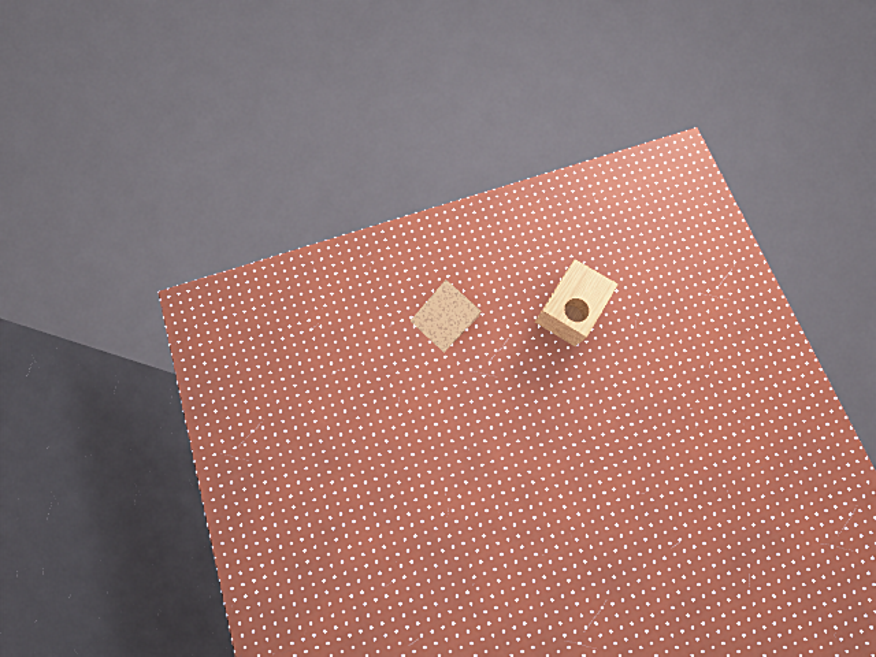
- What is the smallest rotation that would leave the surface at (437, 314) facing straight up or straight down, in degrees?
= 18
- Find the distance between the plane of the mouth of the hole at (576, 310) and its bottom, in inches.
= 1.2
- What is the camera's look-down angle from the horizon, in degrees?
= 76
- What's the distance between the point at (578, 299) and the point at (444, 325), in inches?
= 6.5
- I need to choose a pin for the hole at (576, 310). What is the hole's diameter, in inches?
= 1.2
